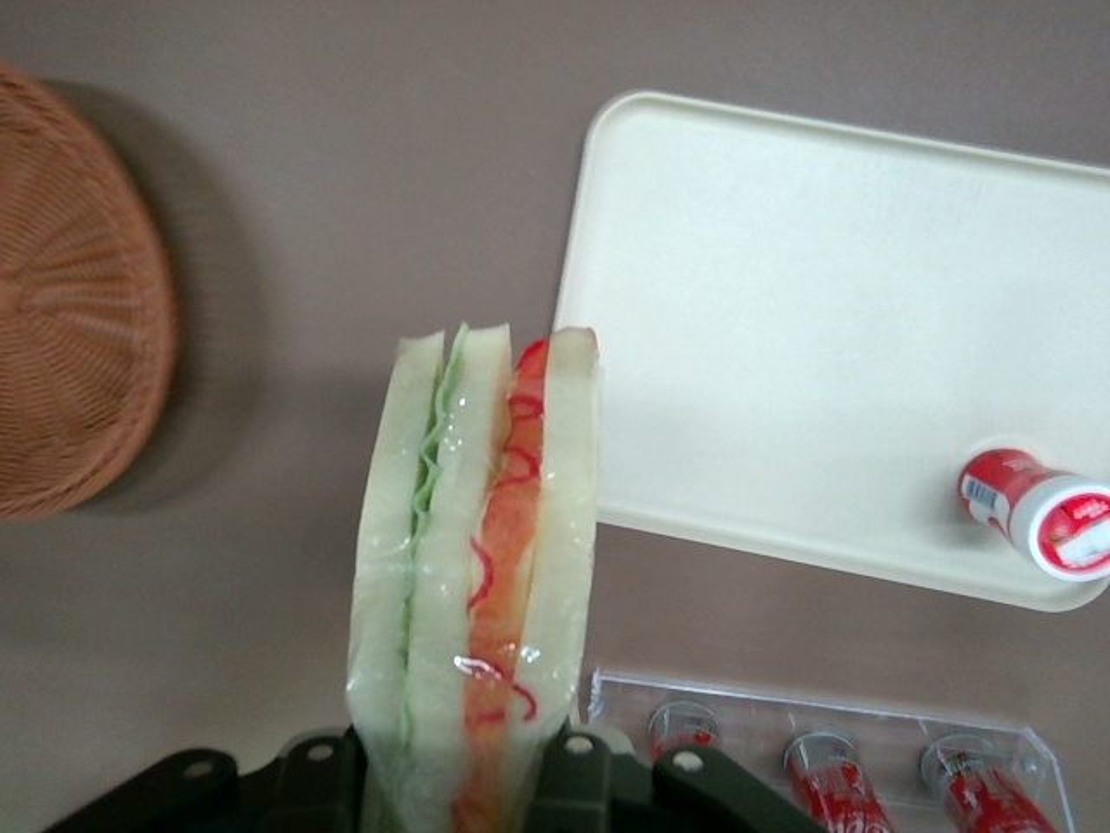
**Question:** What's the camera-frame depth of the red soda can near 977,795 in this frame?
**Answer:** roughly 0.436 m

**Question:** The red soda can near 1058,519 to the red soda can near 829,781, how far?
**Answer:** roughly 0.226 m

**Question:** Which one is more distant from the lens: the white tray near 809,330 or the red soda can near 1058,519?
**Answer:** the white tray

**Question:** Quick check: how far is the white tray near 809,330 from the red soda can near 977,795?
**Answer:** roughly 0.322 m

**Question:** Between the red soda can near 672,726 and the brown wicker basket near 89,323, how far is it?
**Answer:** roughly 0.490 m

